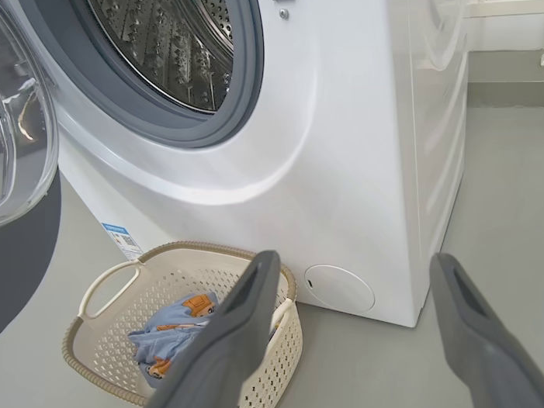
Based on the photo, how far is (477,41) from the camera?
1.01m

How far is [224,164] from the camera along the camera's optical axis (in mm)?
501

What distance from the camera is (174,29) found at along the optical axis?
0.58 m

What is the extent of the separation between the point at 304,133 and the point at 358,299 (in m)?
0.26

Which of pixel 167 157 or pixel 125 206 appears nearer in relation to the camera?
pixel 167 157

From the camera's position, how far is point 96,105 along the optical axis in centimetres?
54.8

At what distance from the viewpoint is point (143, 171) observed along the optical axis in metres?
0.59

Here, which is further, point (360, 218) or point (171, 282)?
point (171, 282)

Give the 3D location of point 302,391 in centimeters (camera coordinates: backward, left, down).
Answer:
(-50.9, -4.1, 24.9)

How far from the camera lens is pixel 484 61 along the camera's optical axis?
99.7 cm

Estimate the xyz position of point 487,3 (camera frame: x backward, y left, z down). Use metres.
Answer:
(-0.877, -0.540, -0.510)

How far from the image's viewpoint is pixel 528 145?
2.549ft

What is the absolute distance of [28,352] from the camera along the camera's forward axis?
729 millimetres

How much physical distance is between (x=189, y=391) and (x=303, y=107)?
0.33 meters

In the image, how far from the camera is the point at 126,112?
1.758 feet

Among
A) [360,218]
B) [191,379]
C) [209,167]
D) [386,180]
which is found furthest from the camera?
[209,167]

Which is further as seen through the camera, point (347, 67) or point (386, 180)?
point (386, 180)

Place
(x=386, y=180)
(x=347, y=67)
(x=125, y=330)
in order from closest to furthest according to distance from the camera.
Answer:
(x=347, y=67), (x=386, y=180), (x=125, y=330)

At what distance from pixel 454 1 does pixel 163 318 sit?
0.56 meters

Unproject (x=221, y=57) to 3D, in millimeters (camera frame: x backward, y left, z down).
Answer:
(-563, 69, -207)

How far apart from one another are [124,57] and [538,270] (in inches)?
26.95

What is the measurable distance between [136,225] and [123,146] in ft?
0.52

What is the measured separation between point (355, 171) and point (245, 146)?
0.15 meters
